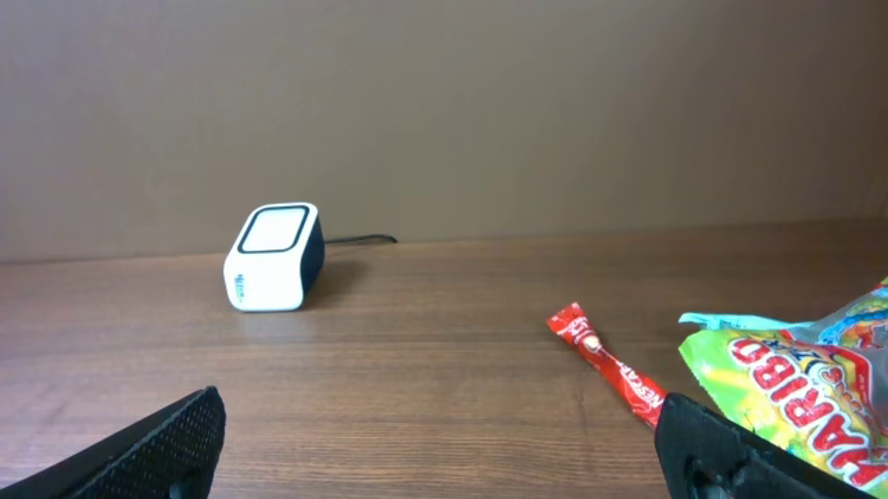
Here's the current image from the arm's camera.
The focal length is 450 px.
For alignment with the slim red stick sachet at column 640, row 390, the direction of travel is right.
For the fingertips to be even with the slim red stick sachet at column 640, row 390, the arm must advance 190 mm.
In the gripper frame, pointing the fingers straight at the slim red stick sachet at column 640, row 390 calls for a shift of 149 mm to the right and 165 mm down.
